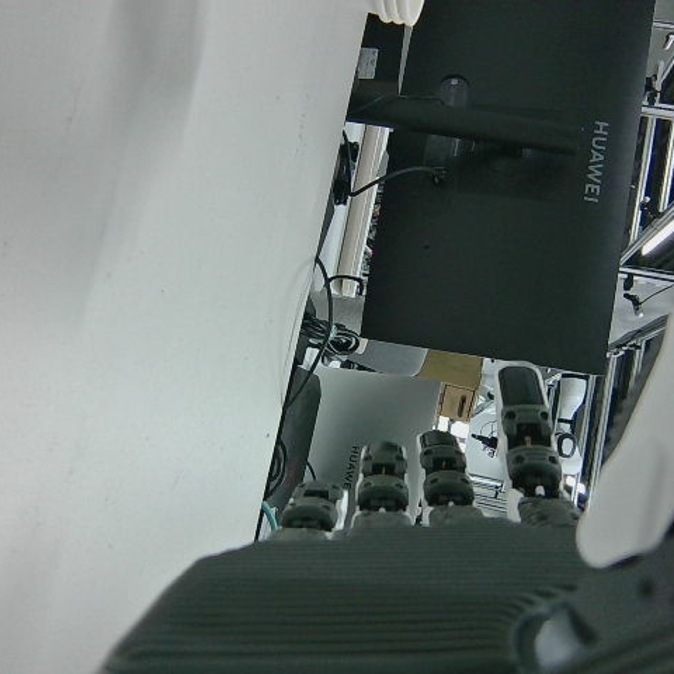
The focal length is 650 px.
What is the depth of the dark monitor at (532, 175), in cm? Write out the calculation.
Actual size ~ 30.5 cm
Edge pixels: (391, 158), (627, 187)
Size in pixels = sqrt((627 - 391)**2 + (187 - 158)**2) = 238 px
Distance from the camera = focal length * actual size / size in pixels = 650 * 30.5 / 238 = 83.3 cm
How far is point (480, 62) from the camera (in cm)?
86.4
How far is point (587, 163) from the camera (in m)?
0.82
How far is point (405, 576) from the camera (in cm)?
9.0
